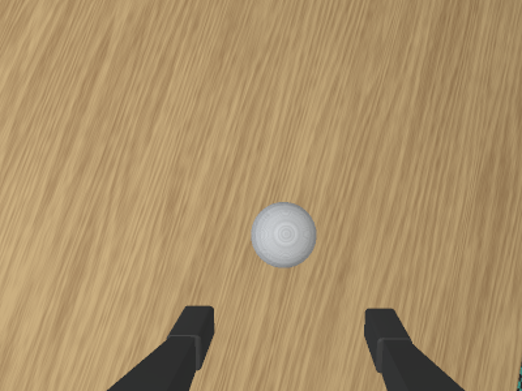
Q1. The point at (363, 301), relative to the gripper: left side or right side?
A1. From what I can see, right.

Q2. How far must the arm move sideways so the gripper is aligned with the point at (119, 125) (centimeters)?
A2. That's 12.2 cm left.

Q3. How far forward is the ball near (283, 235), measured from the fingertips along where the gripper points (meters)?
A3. 0.109 m along the approach axis.

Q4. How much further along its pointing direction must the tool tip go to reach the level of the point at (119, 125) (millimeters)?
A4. Approximately 162 mm.

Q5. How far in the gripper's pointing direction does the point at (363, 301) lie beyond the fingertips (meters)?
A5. 0.142 m more.

